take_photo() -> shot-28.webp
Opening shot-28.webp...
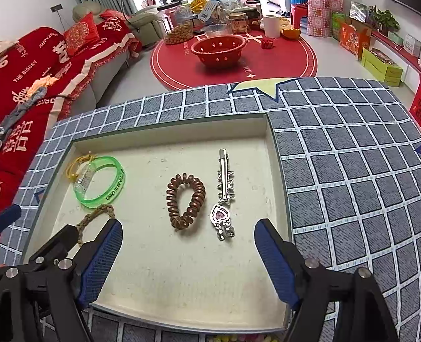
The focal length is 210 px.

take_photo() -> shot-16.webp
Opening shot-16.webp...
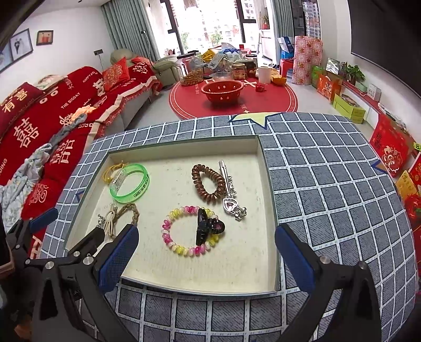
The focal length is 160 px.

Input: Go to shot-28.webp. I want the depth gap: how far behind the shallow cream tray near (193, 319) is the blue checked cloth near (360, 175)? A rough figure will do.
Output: 51 millimetres
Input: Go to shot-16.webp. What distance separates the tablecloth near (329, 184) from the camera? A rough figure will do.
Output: 193 millimetres
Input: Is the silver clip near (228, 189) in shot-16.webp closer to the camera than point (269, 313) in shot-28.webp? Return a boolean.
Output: false
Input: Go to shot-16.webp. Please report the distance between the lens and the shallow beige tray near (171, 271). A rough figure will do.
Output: 162 millimetres
